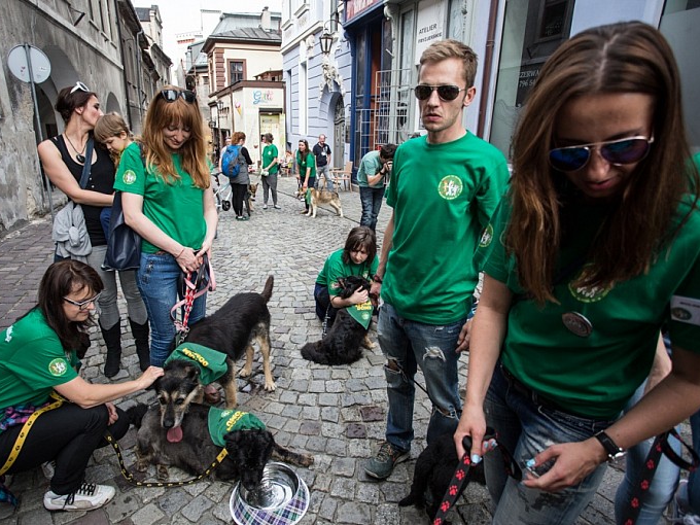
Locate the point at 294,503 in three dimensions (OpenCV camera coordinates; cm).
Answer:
(-34, 146, 249)

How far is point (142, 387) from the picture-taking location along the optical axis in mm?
2460

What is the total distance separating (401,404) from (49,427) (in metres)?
2.05

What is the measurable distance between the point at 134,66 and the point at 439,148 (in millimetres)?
35982

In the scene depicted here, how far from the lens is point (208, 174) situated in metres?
3.07

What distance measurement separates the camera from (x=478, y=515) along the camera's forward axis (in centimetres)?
244

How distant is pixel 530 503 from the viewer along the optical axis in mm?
1342

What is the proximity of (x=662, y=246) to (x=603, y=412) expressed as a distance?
0.55 metres

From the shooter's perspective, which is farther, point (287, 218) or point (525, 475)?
point (287, 218)

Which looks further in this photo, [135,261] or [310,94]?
[310,94]

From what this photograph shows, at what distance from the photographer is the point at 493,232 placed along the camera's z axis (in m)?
1.50

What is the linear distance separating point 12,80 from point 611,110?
12.4m

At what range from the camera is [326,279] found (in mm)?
4830

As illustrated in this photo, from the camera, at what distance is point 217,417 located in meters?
2.78

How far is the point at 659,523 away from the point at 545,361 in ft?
6.29

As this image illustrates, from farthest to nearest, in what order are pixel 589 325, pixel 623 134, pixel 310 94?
pixel 310 94 > pixel 589 325 > pixel 623 134

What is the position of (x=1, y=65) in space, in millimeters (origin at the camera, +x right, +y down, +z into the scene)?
(-7718, -4365, 8897)

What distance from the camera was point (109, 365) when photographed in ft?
12.3

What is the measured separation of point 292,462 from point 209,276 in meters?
1.54

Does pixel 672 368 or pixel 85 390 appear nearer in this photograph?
pixel 672 368

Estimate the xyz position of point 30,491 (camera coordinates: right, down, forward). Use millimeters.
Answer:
(-2018, 1444, 2543)

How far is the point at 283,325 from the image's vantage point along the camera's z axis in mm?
5051

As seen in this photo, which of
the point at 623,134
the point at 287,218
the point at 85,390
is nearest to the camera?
the point at 623,134
